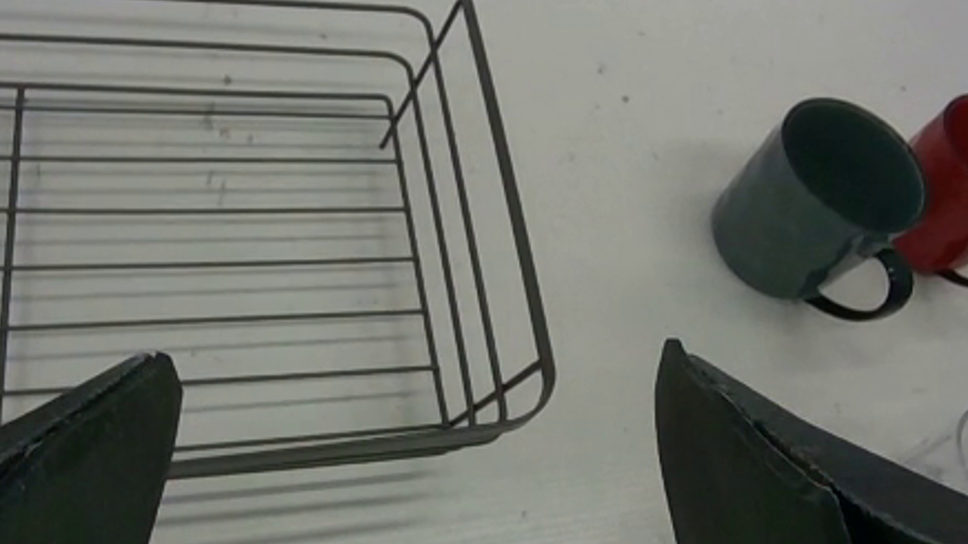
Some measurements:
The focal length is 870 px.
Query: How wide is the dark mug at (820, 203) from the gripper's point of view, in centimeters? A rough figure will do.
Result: 9
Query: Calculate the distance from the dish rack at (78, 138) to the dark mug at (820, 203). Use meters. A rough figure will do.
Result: 0.39
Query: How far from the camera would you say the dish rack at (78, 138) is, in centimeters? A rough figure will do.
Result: 45
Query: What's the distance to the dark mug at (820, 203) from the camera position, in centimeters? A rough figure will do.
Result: 45
